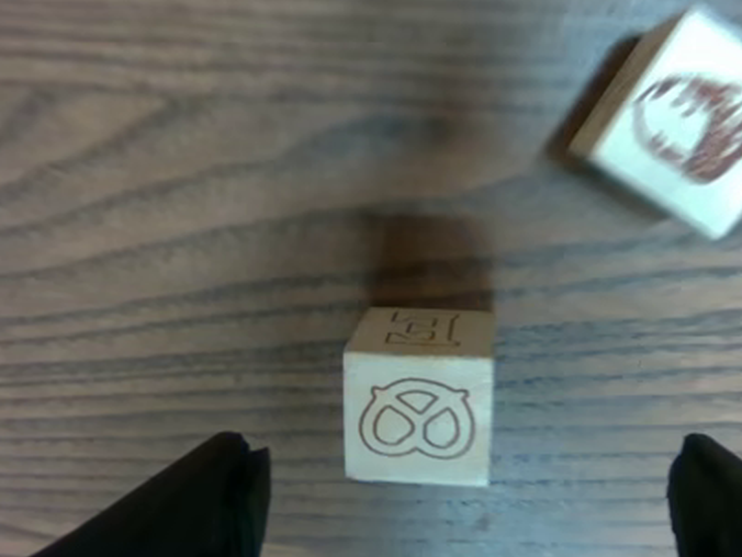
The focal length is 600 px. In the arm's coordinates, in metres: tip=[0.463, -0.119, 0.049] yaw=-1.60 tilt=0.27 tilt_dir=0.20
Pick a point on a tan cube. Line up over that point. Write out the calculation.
Tan cube: pixel (419, 353)
Going straight down, the gripper lands at: (451, 402)
Error right in the picture ≈ -0.007 m
Error up in the picture ≈ 0.010 m
Picture right, in the arm's axes = (cos(yaw), sin(yaw)) = (cos(-1.60), sin(-1.60)) = (-0.029, -1.000)
Picture up, in the arm's axes = (-sin(yaw), cos(yaw)) = (1.000, -0.029)
Move = error right · picture right + error up · picture up = -0.007 · (-0.029, -1.000) + 0.010 · (1.000, -0.029) = (0.010, 0.007) m
Goal = tip + move = (0.463, -0.119) + (0.010, 0.007) = (0.473, -0.112) m
Length of the move = √(0.010² + 0.007²) = 0.012 m
Lined up to begin with (within 0.02 m)? 0.012 < 0.02, so yes
